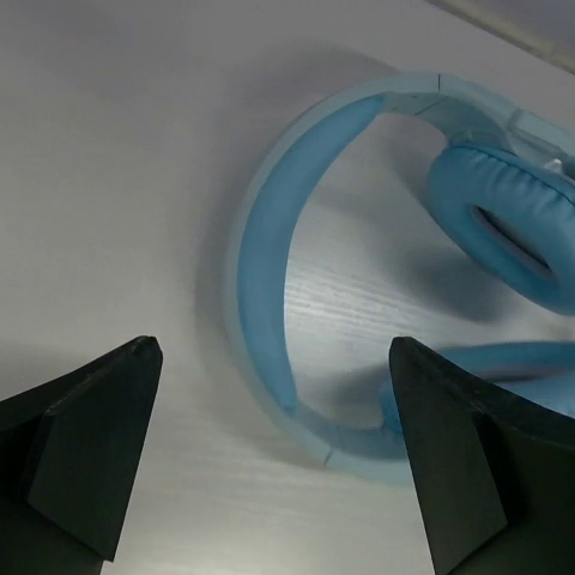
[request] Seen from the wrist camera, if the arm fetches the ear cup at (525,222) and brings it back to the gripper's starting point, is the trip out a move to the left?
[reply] No.
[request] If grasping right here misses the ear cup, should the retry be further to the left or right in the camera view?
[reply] Right.
